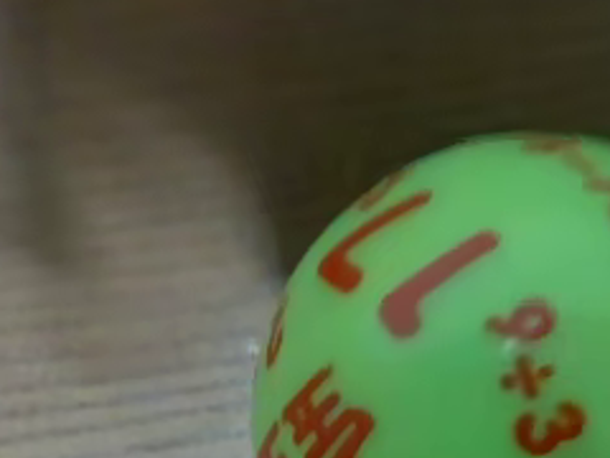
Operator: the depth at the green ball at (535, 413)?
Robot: Around 6.9 centimetres.
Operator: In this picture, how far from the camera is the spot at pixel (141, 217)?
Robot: Approximately 13.5 centimetres.
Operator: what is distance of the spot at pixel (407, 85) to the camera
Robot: About 12.7 centimetres.
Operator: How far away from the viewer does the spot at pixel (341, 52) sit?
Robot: About 12.7 centimetres from the camera.
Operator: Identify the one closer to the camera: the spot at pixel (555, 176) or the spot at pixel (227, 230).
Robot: Pretty sure it's the spot at pixel (555, 176).
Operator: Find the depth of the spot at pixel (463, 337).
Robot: Close to 7.3 centimetres.
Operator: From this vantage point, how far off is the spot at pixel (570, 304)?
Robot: Estimated at 7.2 centimetres.
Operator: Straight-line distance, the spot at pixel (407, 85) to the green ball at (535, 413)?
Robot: Estimated: 6.9 centimetres.
